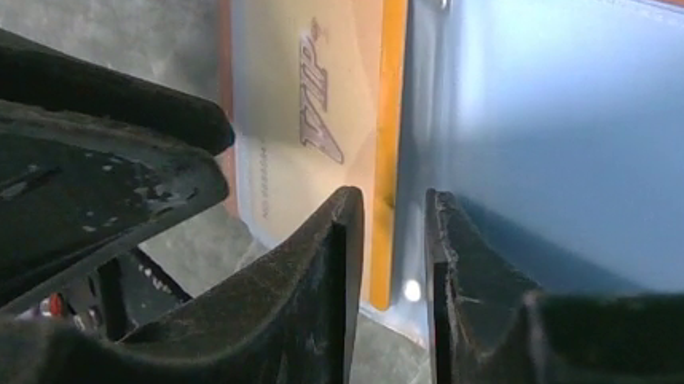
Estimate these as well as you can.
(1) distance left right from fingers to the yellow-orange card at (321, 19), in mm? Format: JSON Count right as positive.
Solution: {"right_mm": -17}
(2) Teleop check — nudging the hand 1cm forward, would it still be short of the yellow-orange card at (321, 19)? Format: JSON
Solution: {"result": true}
